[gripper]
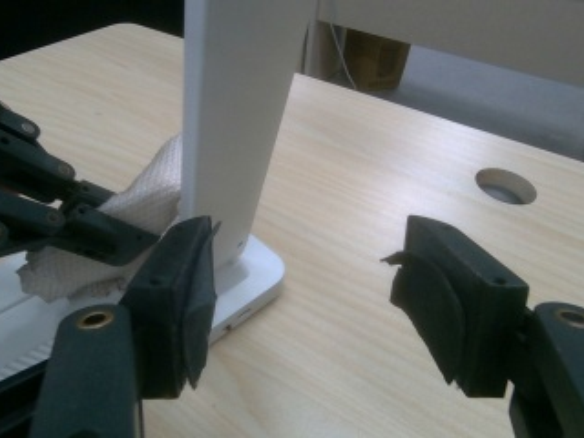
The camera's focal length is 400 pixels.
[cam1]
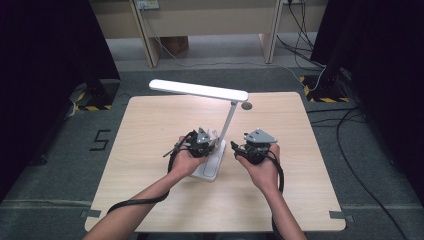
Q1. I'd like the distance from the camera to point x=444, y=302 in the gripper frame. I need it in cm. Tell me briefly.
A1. Approximately 8.1 cm.

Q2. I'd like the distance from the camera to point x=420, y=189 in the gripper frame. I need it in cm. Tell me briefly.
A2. 33.5 cm, roughly.

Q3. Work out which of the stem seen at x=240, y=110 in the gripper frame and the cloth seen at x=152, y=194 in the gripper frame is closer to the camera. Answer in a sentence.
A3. I'd say the stem.

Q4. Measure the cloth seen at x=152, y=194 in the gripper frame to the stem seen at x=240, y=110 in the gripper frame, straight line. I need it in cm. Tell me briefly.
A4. approx 6.4 cm

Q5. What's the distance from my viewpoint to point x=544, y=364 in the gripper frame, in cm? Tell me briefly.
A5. Close to 6.2 cm.

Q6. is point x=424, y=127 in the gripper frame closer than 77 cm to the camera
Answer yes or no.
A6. yes

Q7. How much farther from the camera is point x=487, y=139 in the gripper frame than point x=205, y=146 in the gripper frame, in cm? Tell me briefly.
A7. 27.6 cm behind.

